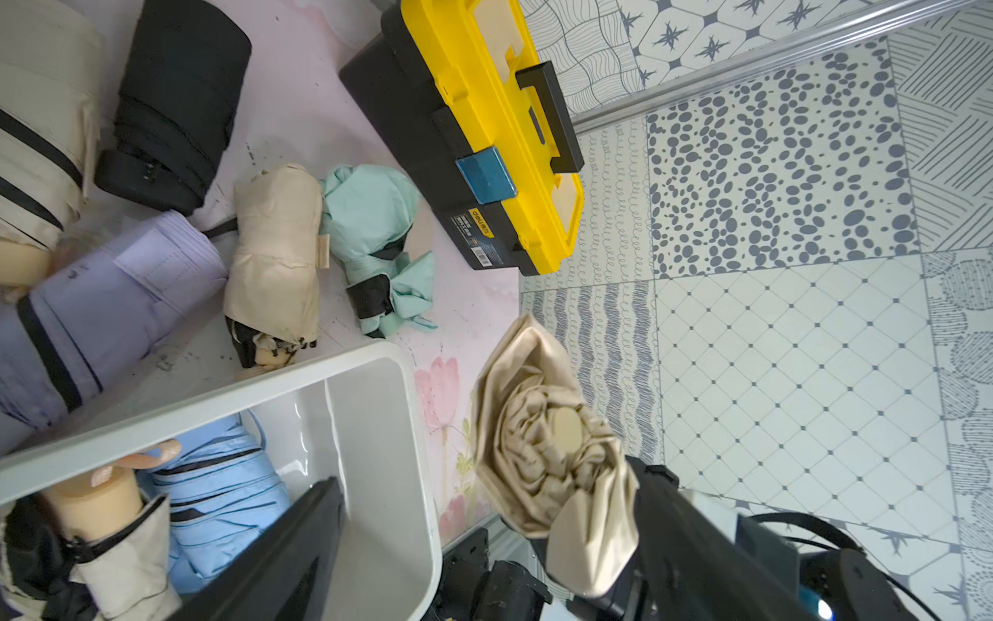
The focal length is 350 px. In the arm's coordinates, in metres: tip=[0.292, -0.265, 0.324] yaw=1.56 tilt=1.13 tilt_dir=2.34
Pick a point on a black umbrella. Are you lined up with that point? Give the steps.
Black umbrella: pixel (177, 102)
Where the gripper would land if it went straight down: (183, 434)
Offset right in the picture ~ -0.033 m
Offset up in the picture ~ 0.216 m
Picture right, in the arm's axes = (cos(yaw), sin(yaw)) = (cos(1.56), sin(1.56)) = (0.011, 1.000)
Picture up, in the arm's axes = (-sin(yaw), cos(yaw)) = (-1.000, 0.011)
Move = offset right * picture right + offset up * picture up = -0.033 * (0.011, 1.000) + 0.216 * (-1.000, 0.011) = (-0.216, -0.031) m
New position = tip + move = (0.292, -0.265) + (-0.216, -0.031) = (0.076, -0.296) m
Distance to move = sqrt((-0.216)**2 + (-0.031)**2) = 0.218 m
Lined up (within 0.02 m)? 0.218 >= 0.02, so no
